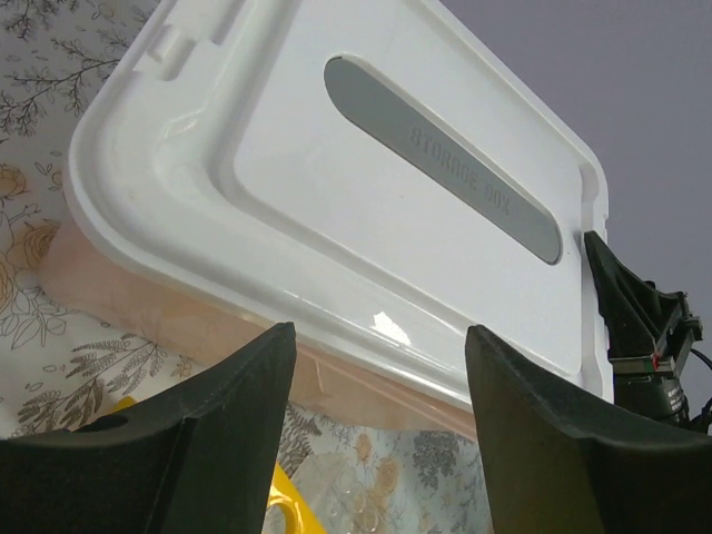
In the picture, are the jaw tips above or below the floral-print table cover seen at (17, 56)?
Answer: below
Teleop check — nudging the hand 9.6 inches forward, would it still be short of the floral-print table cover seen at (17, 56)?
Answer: no
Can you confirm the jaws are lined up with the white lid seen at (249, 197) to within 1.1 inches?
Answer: no
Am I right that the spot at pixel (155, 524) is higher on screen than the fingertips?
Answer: no
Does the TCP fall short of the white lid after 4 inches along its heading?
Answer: no
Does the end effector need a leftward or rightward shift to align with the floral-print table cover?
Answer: left
